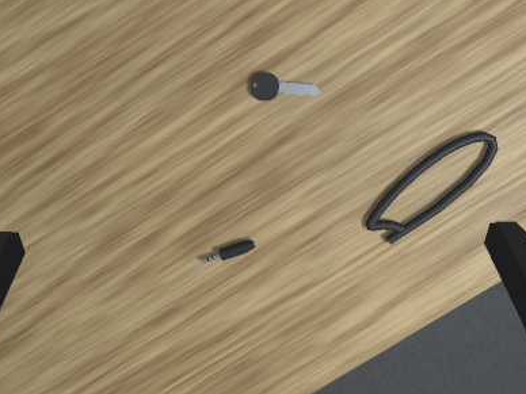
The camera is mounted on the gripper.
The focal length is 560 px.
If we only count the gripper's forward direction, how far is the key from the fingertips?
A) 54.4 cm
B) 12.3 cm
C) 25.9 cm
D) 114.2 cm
C)
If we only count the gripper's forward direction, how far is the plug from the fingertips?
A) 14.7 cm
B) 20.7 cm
B)
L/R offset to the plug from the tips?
1.8 cm left.
